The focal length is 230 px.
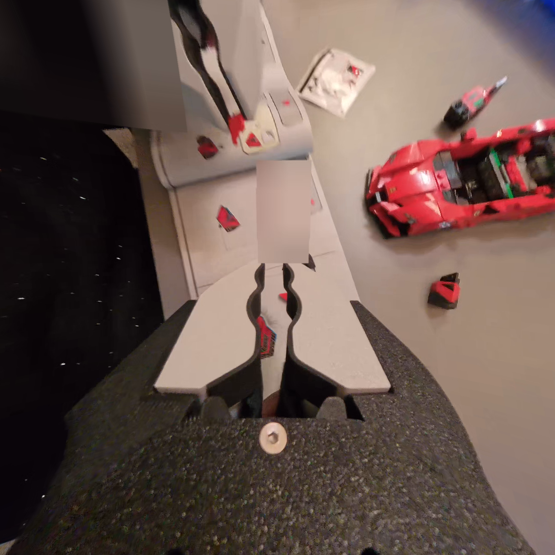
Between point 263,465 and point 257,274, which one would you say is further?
point 257,274

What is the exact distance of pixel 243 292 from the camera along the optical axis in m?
0.099

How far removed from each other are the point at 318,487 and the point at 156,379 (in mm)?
48

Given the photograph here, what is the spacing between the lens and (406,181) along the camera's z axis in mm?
172

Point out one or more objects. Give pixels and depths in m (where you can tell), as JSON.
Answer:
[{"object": "partly built red car", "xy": [465, 180]}, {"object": "plastic bag", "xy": [336, 81], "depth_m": 0.220}, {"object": "red sub-assembly", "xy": [468, 103], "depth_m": 0.191}]

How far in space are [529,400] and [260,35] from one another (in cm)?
27.5

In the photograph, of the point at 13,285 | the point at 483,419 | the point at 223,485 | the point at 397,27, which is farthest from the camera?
the point at 397,27

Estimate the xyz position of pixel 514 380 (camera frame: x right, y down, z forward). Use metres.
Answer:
(0.168, 0.073, 0.165)

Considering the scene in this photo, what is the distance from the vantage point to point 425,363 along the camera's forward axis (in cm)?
16.9

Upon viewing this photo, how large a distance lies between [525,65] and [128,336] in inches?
16.85

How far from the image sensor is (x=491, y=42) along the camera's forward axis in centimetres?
22.6

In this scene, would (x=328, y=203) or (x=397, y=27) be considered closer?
(x=328, y=203)

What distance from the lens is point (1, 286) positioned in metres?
0.133

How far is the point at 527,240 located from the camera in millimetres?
185

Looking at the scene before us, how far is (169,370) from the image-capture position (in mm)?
68

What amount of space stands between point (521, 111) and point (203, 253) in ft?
1.014

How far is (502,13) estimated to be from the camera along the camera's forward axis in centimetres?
23.3

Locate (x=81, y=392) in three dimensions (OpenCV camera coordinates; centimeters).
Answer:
(-14.1, 8.3, 16.7)
